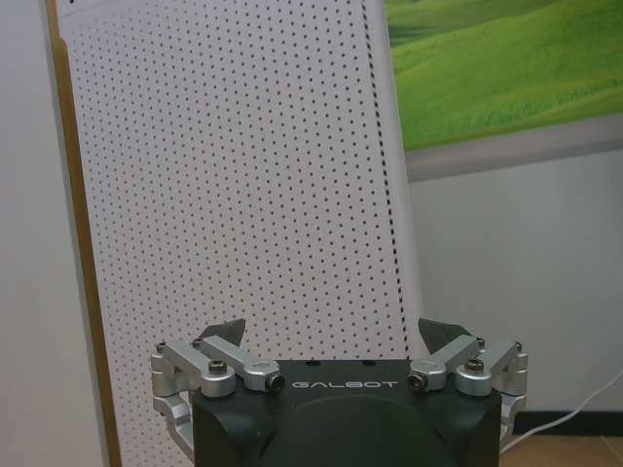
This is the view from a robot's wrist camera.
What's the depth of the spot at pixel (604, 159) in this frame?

It's 91 cm away.

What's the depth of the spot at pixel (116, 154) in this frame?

It's 65 cm away.

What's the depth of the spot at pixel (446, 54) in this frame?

It's 99 cm away.

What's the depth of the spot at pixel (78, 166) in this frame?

It's 73 cm away.

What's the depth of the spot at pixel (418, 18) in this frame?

It's 100 cm away.

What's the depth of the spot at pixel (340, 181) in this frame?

It's 55 cm away.

